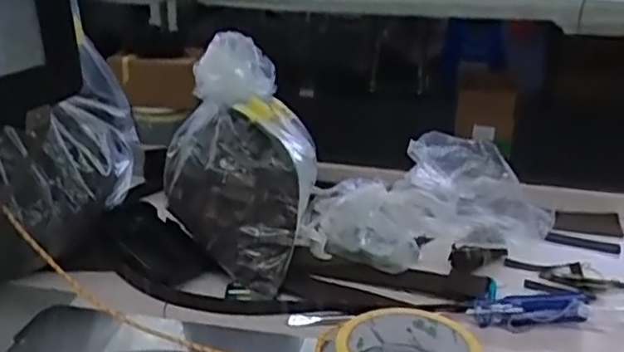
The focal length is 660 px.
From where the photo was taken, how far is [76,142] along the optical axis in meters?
0.57

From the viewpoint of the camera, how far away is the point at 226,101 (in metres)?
0.57

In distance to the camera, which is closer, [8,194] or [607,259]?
[8,194]

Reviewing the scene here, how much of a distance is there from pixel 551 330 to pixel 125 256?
0.34 m

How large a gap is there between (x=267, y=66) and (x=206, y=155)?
0.11 m

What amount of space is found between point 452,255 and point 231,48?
0.27 metres

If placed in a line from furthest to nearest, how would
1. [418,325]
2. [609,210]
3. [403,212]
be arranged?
[609,210] > [403,212] > [418,325]

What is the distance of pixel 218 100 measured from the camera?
57.5 cm

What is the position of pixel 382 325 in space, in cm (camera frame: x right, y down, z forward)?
(5.0, 10.6, 47.1)

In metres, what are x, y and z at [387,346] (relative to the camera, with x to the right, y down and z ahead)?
(0.054, 0.122, 0.475)

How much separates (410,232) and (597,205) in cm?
22.8

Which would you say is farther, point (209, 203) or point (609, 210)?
point (609, 210)

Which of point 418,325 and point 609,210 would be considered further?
point 609,210

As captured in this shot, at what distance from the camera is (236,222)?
537mm

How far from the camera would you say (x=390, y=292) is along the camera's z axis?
0.55 m

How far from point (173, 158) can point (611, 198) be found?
437 millimetres

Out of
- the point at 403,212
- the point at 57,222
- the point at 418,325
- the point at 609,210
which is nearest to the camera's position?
the point at 418,325

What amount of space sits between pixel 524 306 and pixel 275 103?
10.60 inches

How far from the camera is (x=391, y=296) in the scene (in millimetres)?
544

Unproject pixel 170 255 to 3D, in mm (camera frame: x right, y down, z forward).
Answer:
(-125, 70, 585)

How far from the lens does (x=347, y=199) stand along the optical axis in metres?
0.61

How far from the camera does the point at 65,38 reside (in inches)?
17.70

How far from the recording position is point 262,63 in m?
0.61
